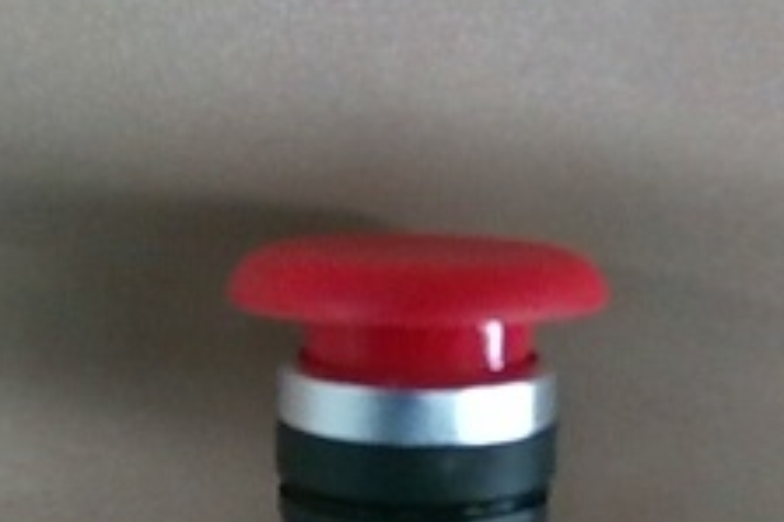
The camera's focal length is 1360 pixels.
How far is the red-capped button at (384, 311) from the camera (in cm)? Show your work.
Real size ≈ 3.6 cm
Endpoints: (250, 311), (586, 311)
Size in pixels = 586 - 250 = 336 px
Distance from the camera = focal length × real size / size in pixels = 1360 × 3.6 / 336 = 14.6 cm
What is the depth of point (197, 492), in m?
0.169
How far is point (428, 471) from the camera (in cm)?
13.9
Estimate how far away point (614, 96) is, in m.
0.165
